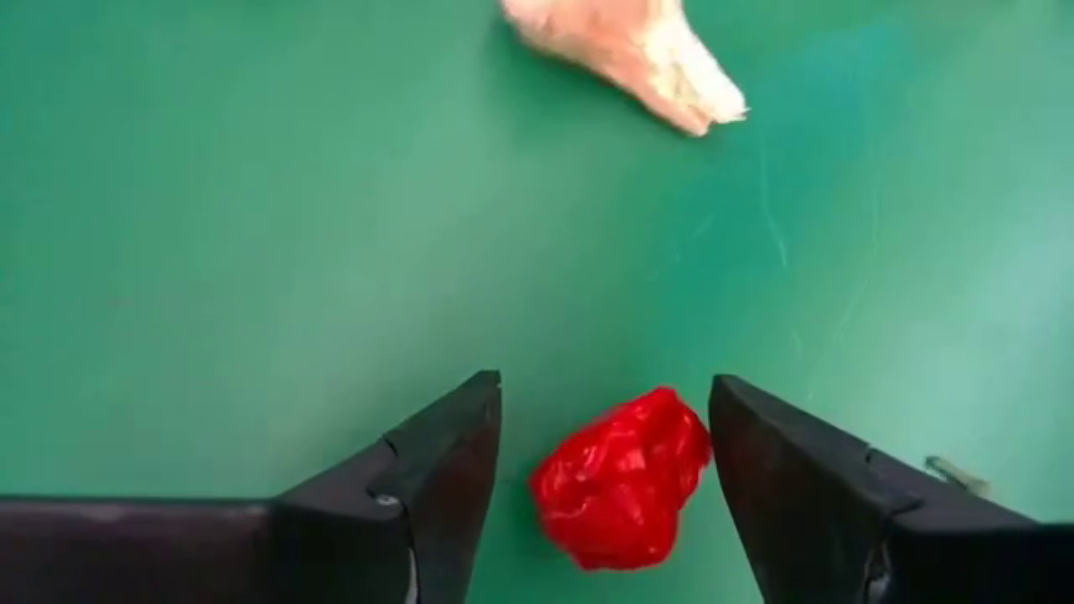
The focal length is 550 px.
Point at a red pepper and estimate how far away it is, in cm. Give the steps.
Location: (613, 485)
Endpoints: (565, 549), (697, 417)
Size in the image = √((697 - 565)² + (549 - 417)²) = 187 px
Real size ≈ 3.6 cm
Depth = focal length · real size / size in the image = 550 · 3.6 / 187 = 10.6 cm
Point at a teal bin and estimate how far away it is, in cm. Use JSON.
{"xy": [344, 207], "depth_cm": 11.8}
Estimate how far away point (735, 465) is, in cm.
8.8
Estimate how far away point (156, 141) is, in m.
0.111
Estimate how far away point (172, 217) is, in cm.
10.7
